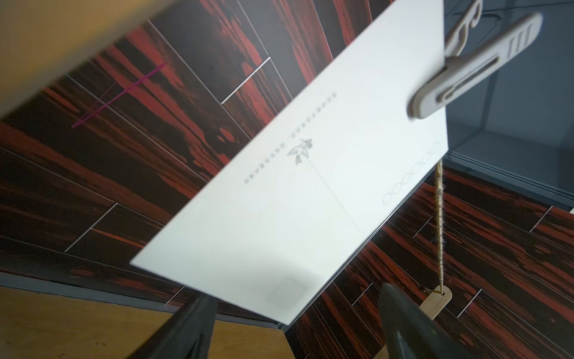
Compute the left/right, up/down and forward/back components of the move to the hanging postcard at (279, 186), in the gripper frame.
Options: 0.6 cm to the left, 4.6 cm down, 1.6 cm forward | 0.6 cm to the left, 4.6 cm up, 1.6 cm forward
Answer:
0.6 cm to the left, 4.6 cm up, 1.6 cm forward
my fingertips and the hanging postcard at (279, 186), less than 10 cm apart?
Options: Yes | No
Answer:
Yes
